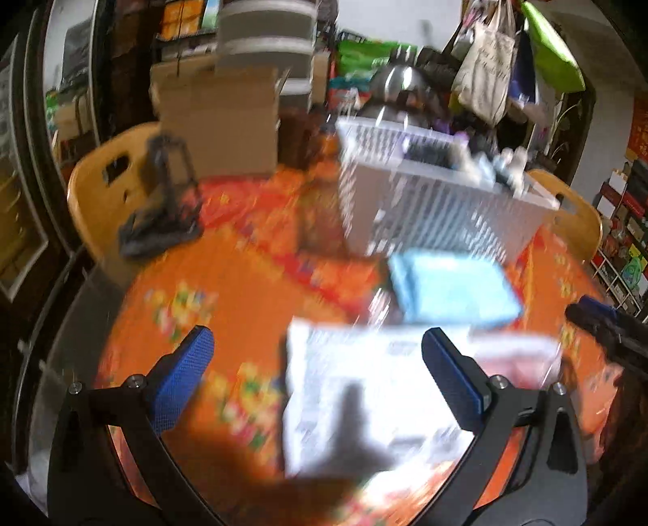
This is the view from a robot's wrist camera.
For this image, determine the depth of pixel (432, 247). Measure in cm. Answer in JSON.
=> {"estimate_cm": 25.9}
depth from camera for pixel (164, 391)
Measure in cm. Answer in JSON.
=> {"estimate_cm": 6.2}
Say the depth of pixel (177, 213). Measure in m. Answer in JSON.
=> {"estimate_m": 0.258}
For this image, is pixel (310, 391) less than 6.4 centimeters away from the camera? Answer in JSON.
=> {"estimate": false}
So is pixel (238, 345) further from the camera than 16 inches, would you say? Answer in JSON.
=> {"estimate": false}
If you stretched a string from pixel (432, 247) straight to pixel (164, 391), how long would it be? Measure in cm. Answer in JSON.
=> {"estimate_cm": 27.2}
